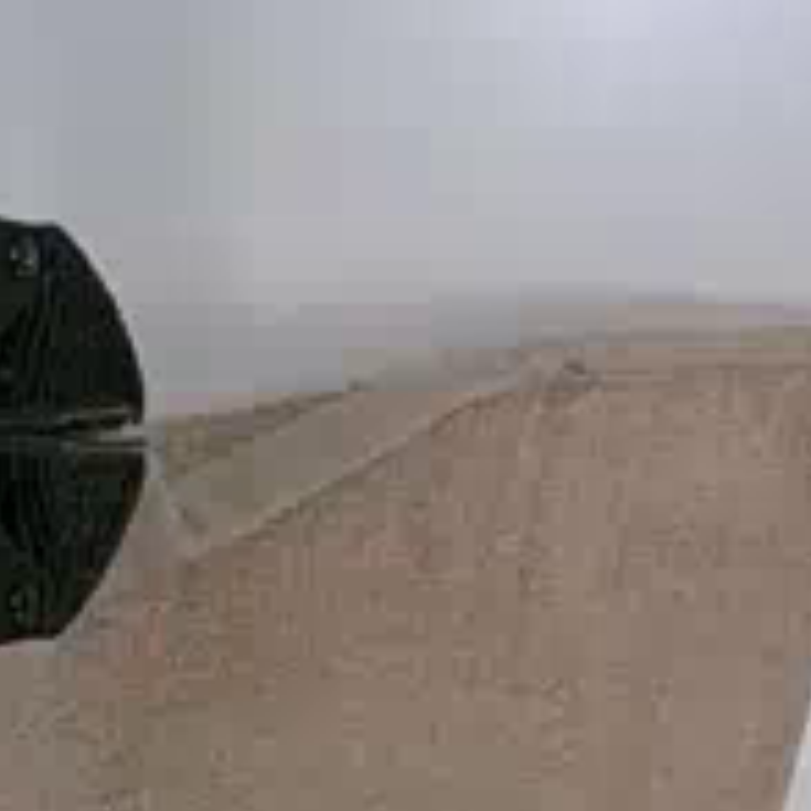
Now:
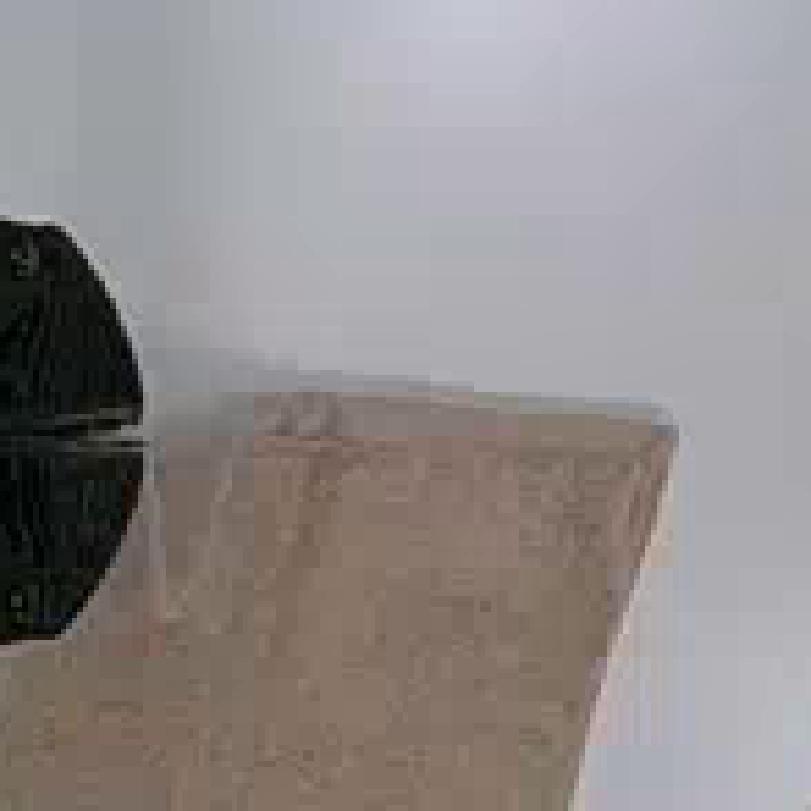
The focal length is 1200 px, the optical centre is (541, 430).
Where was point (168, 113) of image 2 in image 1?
[315, 51]
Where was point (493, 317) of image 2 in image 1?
[654, 269]
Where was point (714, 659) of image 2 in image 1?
out of view
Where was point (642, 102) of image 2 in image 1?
out of view
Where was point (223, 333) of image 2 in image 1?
[372, 288]
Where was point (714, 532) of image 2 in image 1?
out of view
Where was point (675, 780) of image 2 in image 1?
out of view
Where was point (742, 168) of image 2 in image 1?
out of view
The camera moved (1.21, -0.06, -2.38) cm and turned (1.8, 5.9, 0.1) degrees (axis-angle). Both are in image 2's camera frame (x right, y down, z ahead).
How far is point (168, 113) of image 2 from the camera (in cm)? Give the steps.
In image 1: (315, 51)
Lens distortion: small
Without the rotation = (315, 51) rotated by (-1.8, -5.9, -0.1) degrees = (186, 84)
Disparity in y = 84 - 113 = -29 px
Pixels from centre = 84 - 430 = -346 px
Depth = (focal length * move down - pixels from centre * move ahead) / disparity = (1200 * (-0.06) - (-346) * (-2.38)) / (-29) = (-72 - 823.48) / (-29) = -895.48 / (-29) = 30.9 cm
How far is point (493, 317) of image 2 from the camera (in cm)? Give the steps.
In image 1: (654, 269)
Lens distortion: small
Without the rotation = (654, 269) rotated by (-1.8, -5.9, -0.1) degrees = (530, 308)
Disparity in x = 530 - 493 = 37 px
Pixels from centre = 530 - 541 = -11 px
Depth = (focal length * move right - pixels from centre * move ahead) / disparity = (1200 * 1.21 - (-11) * (-2.38)) / 37 = (1452 - 26.18) / 37 = 1425.82 / 37 = 38.5 cm
